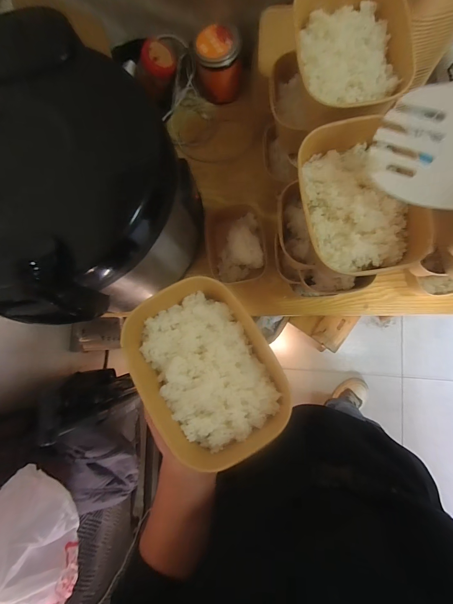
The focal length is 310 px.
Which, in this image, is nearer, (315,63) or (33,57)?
(315,63)

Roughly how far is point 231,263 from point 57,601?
706mm

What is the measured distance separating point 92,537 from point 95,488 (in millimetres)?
148

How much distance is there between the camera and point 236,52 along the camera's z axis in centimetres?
64.5

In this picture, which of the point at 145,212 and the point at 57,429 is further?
the point at 57,429

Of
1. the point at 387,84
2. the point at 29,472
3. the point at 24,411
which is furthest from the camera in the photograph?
the point at 24,411

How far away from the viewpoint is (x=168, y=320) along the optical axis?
320 mm

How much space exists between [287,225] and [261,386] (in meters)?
0.23

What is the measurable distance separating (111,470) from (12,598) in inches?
10.40

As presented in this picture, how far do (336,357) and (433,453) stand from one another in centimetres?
59.0

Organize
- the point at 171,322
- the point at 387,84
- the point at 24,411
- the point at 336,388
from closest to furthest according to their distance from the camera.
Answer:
the point at 171,322, the point at 387,84, the point at 24,411, the point at 336,388

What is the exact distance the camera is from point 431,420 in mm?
1345

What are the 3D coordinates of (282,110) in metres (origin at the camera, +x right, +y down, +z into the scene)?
(0.081, -0.277, 0.446)

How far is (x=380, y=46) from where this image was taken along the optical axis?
0.36 m

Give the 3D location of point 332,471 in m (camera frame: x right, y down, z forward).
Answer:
(0.121, 0.194, 0.353)

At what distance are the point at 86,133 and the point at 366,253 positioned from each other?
0.40 meters

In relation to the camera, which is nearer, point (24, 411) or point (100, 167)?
point (100, 167)

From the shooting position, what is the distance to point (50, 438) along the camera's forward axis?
582 millimetres

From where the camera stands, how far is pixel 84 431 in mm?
703

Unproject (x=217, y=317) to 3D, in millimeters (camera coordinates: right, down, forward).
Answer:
(-10, 16, 319)

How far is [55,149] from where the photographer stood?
1.347 feet

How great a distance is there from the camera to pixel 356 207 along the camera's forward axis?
333 millimetres

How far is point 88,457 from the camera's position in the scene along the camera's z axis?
2.262 feet
